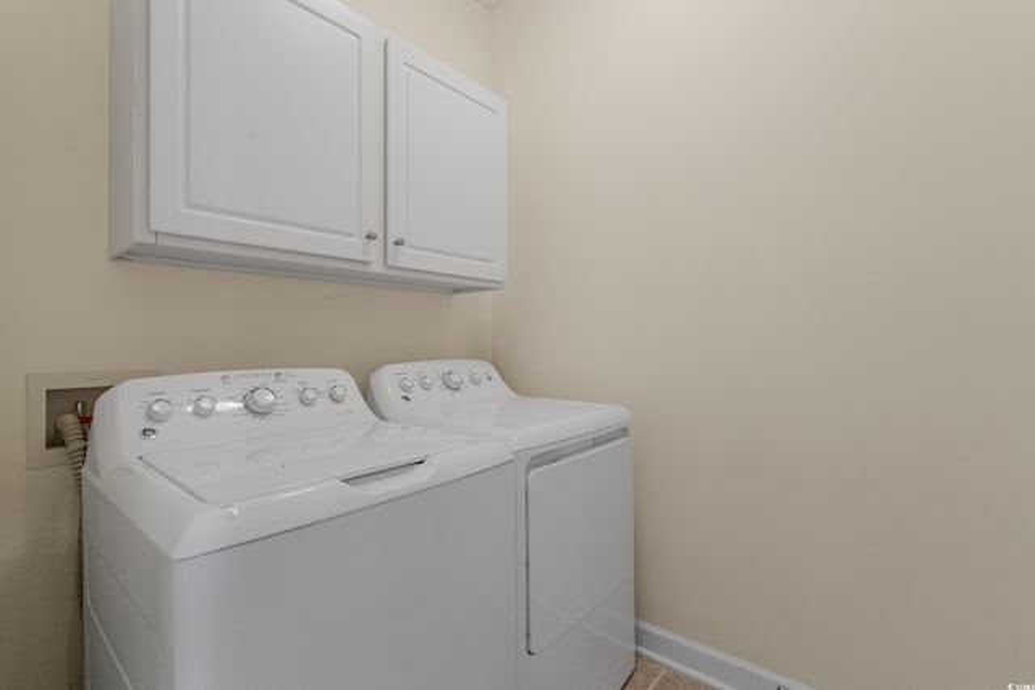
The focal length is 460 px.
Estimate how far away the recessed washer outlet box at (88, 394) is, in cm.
105.1
